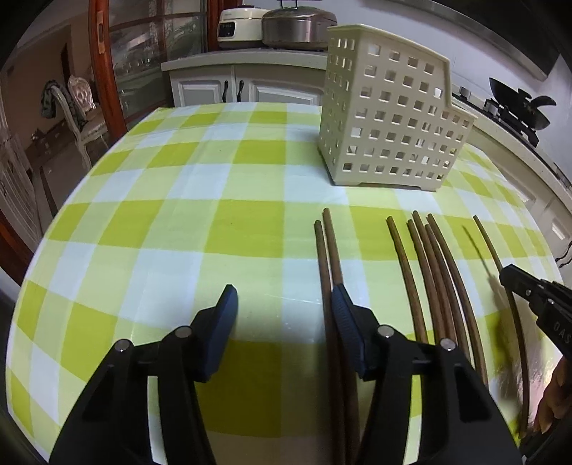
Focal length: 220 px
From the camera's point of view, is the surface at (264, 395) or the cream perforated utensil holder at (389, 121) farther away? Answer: The cream perforated utensil holder at (389, 121)
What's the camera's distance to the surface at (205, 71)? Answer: About 61.5 cm
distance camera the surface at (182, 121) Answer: About 31.4 cm
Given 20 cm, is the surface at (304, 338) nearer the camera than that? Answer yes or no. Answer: Yes
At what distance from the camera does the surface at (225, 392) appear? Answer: About 9.5 cm
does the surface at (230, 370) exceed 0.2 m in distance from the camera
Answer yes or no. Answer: No
